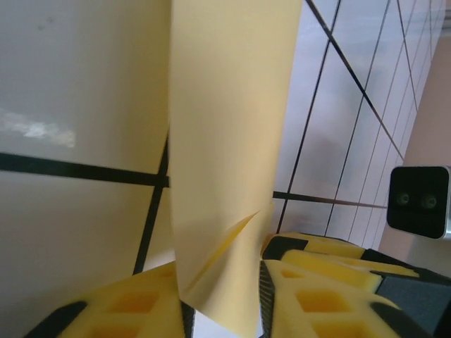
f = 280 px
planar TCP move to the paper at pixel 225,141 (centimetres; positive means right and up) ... (-0.1, 3.7)
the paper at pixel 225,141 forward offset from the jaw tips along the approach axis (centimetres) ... 2.7
